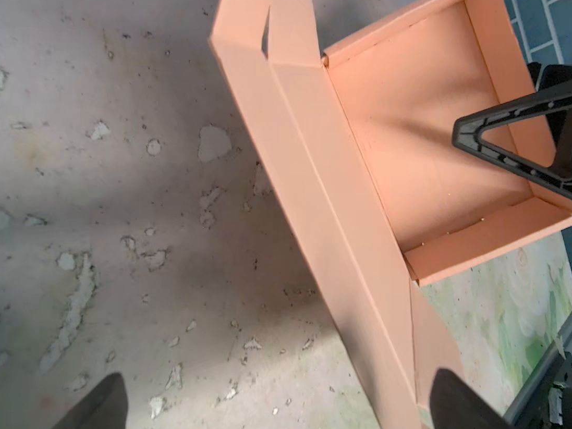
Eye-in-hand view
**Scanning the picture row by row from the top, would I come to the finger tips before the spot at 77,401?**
Yes.

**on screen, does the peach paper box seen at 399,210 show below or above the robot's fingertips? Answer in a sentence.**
In the picture, the peach paper box seen at 399,210 is above the robot's fingertips.

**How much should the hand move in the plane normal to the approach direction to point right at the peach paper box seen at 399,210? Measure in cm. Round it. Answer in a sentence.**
It's 9 cm to the right and 4 cm down.

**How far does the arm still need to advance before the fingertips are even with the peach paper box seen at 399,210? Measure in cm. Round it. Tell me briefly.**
16 cm along the approach axis.

